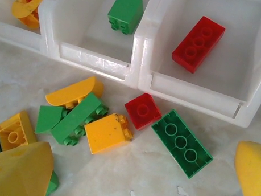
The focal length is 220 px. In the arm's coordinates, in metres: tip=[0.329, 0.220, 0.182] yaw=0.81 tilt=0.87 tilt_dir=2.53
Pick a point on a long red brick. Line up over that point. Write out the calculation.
Long red brick: at (198, 43)
Spot straight below the gripper: (170, 160)
Error right in the picture ≈ 0.041 m
Error up in the picture ≈ 0.129 m
Picture right, in the arm's axes = (cos(yaw), sin(yaw)) = (cos(0.81), sin(0.81)) = (0.689, 0.724)
Picture up, in the arm's axes = (-sin(yaw), cos(yaw)) = (-0.724, 0.689)
Move = error right · picture right + error up · picture up = 0.041 · (0.689, 0.724) + 0.129 · (-0.724, 0.689) = (-0.065, 0.119) m
Target = tip + move = (0.329, 0.220) + (-0.065, 0.119) = (0.264, 0.339) m
Distance to move = √((-0.065)² + 0.119²) = 0.136 m
Already lined up (within 0.02 m)? 0.136 ≥ 0.02, so no
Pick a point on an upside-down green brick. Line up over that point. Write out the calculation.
Upside-down green brick: at (181, 142)
Spot straight below the gripper: (170, 160)
Error right in the picture ≈ 0.013 m
Error up in the picture ≈ 0.018 m
Picture right, in the arm's axes = (cos(yaw), sin(yaw)) = (cos(0.81), sin(0.81)) = (0.689, 0.724)
Picture up, in the arm's axes = (-sin(yaw), cos(yaw)) = (-0.724, 0.689)
Move = error right · picture right + error up · picture up = 0.013 · (0.689, 0.724) + 0.018 · (-0.724, 0.689) = (-0.004, 0.022) m
Target = tip + move = (0.329, 0.220) + (-0.004, 0.022) = (0.325, 0.242) m
Distance to move = √((-0.004)² + 0.022²) = 0.022 m
Already lined up (within 0.02 m)? 0.022 ≥ 0.02, so no
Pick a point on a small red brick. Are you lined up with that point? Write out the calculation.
Small red brick: at (142, 110)
Spot straight below the gripper: (170, 160)
Error right in the picture ≈ -0.027 m
Error up in the picture ≈ 0.052 m
Picture right, in the arm's axes = (cos(yaw), sin(yaw)) = (cos(0.81), sin(0.81)) = (0.689, 0.724)
Picture up, in the arm's axes = (-sin(yaw), cos(yaw)) = (-0.724, 0.689)
Move = error right · picture right + error up · picture up = -0.027 · (0.689, 0.724) + 0.052 · (-0.724, 0.689) = (-0.056, 0.016) m
Target = tip + move = (0.329, 0.220) + (-0.056, 0.016) = (0.273, 0.236) m
Distance to move = √((-0.056)² + 0.016²) = 0.058 m
Lined up (within 0.02 m)? 0.058 ≥ 0.02, so no
